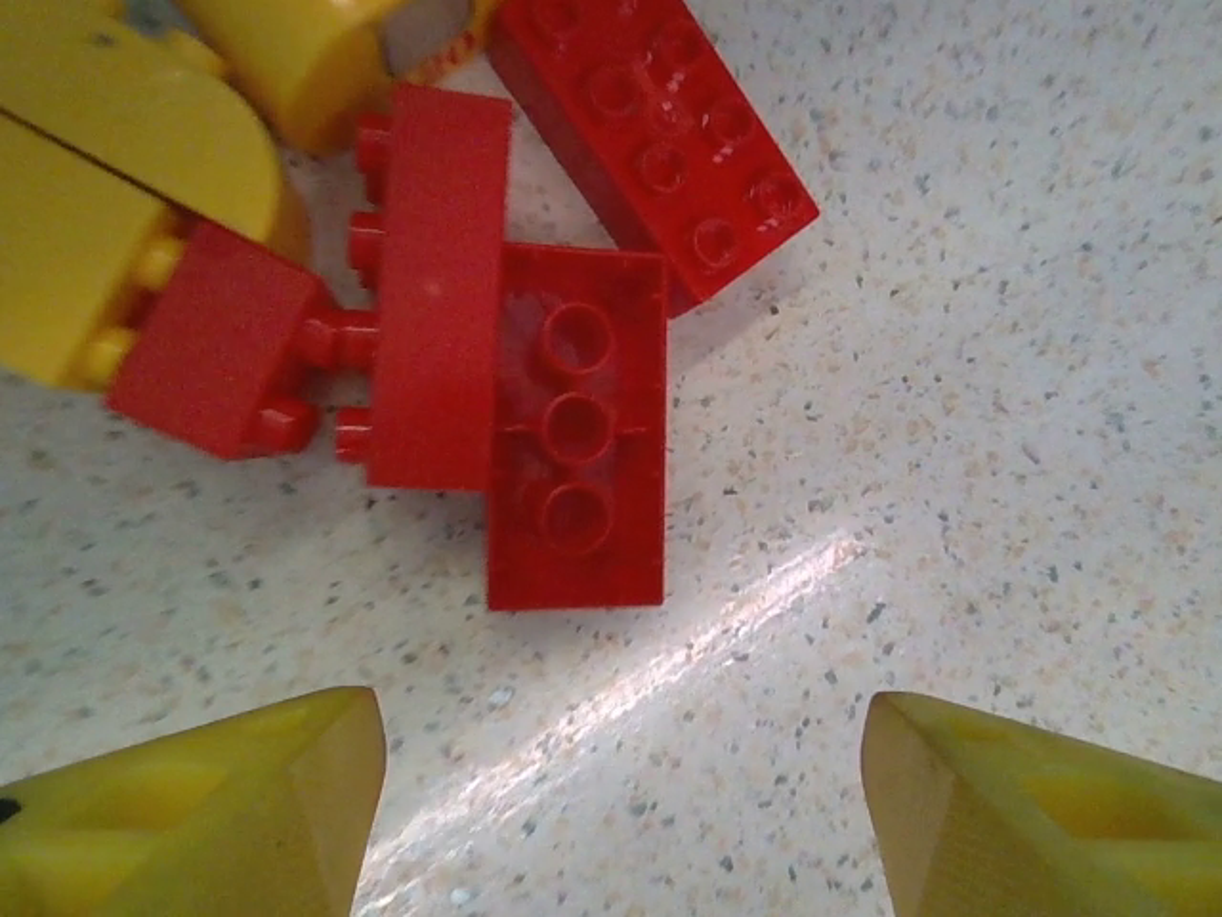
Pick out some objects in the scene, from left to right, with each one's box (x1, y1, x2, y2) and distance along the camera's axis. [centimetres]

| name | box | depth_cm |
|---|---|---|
| yellow toy brick | [0, 0, 309, 262] | 10.7 |
| yellow toy brick | [0, 115, 181, 390] | 10.6 |
| red toy brick | [107, 222, 369, 458] | 11.0 |
| yellow toy brick | [178, 0, 500, 155] | 11.1 |
| red toy brick | [336, 86, 512, 491] | 11.7 |
| red toy brick | [489, 0, 819, 315] | 13.3 |
| red toy brick | [489, 245, 668, 611] | 13.3 |

